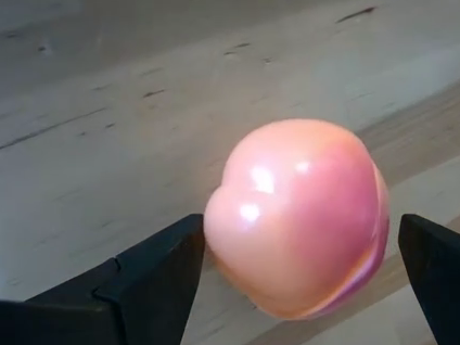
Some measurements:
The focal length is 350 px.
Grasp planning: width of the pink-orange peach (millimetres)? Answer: around 55 mm
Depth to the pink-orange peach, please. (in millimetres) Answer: around 92 mm
